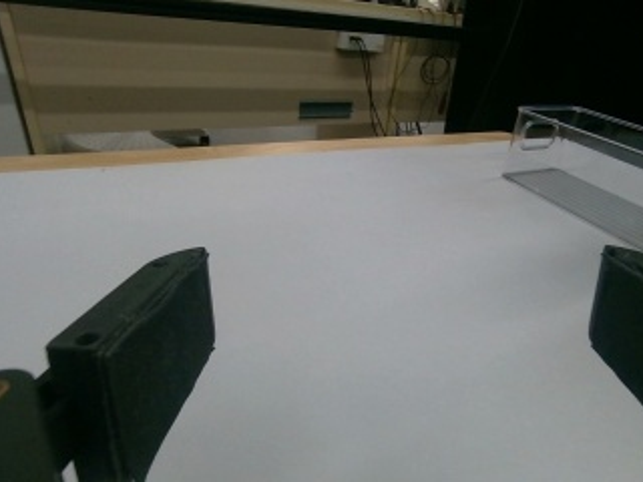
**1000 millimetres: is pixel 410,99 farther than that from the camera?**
yep

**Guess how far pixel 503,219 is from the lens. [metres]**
0.365

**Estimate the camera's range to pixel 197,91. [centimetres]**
139.8

